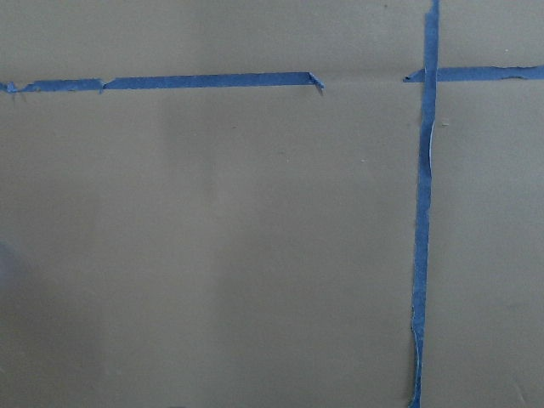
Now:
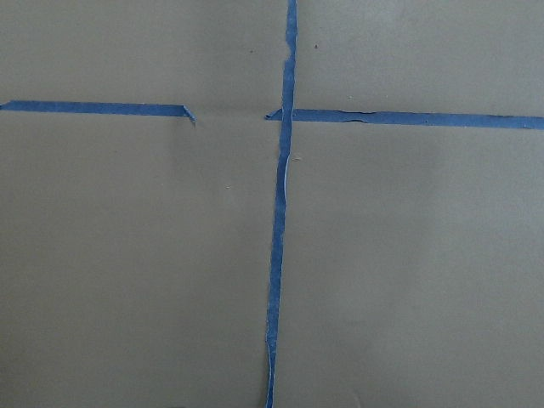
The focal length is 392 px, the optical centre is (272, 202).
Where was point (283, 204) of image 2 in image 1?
[428, 176]
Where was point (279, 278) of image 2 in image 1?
[425, 259]
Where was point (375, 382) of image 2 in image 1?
[539, 370]
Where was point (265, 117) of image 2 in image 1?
[405, 79]
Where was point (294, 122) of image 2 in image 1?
[439, 83]
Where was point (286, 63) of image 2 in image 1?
[427, 16]
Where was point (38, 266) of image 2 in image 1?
[155, 254]
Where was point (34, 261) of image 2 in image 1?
[151, 249]
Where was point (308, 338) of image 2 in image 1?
[460, 324]
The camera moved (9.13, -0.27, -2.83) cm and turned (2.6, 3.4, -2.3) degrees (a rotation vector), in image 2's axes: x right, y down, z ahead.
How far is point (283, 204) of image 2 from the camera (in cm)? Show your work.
In image 1: (428, 176)
Lens distortion: small
Corrected for the turn = (428, 176) rotated by (-2.6, -3.4, 2.3) degrees = (402, 200)
Shift in x = 402 - 283 = 119 px
Pixels from centre = 402 - 272 = 130 px
Depth = (focal length * move right - pixels from centre * move ahead) / shift = (392 * 9.13 - 130 * (-2.83)) / 119 = (3578.96 - (-367.9)) / 119 = 3946.86 / 119 = 33.2 cm
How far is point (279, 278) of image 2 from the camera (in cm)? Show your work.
In image 1: (425, 259)
Lens distortion: small
Corrected for the turn = (425, 259) rotated by (-2.6, -3.4, 2.3) degrees = (397, 281)
Shift in x = 397 - 279 = 118 px
Pixels from centre = 397 - 272 = 125 px
Depth = (focal length * move right - pixels from centre * move ahead) / shift = (392 * 9.13 - 125 * (-2.83)) / 118 = (3578.96 - (-353.75)) / 118 = 3932.71 / 118 = 33.3 cm
